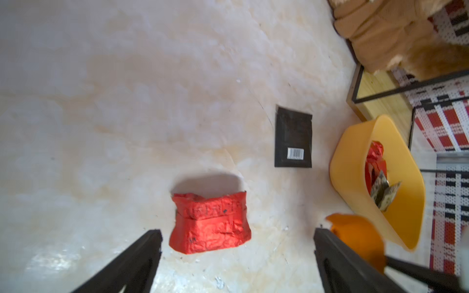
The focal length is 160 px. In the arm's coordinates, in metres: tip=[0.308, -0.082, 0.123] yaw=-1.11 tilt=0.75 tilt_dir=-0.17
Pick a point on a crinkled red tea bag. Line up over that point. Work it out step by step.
Crinkled red tea bag: at (210, 223)
Where the gripper would land: (196, 206)
Gap right in the picture ≈ 0.016 m
Gap up in the picture ≈ -0.018 m
Picture right, in the arm's axes = (cos(yaw), sin(yaw)) = (cos(-1.11), sin(-1.11)) = (0.445, -0.896)
Picture up, in the arm's axes = (-sin(yaw), cos(yaw)) = (0.896, 0.445)
Move = gap right × picture right + gap up × picture up = 0.016 × (0.445, -0.896) + (-0.018) × (0.896, 0.445) = (-0.009, -0.022) m
Target = tip + move = (0.308, -0.082) + (-0.009, -0.022) = (0.299, -0.104) m
Distance to move = √((-0.009)² + (-0.022)²) = 0.024 m
Lined up before moving (within 0.02 m)? 0.024 ≥ 0.02, so no
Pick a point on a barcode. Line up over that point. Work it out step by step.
Barcode: at (295, 154)
Where the gripper would land: (196, 206)
Gap right in the picture ≈ 0.169 m
Gap up in the picture ≈ 0.057 m
Picture right, in the arm's axes = (cos(yaw), sin(yaw)) = (cos(-1.11), sin(-1.11)) = (0.445, -0.896)
Picture up, in the arm's axes = (-sin(yaw), cos(yaw)) = (0.896, 0.445)
Move = gap right × picture right + gap up × picture up = 0.169 × (0.445, -0.896) + 0.057 × (0.896, 0.445) = (0.126, -0.126) m
Target = tip + move = (0.308, -0.082) + (0.126, -0.126) = (0.434, -0.208) m
Distance to move = √(0.126² + (-0.126)²) = 0.178 m
Lined up before moving (within 0.02 m)? 0.178 ≥ 0.02, so no
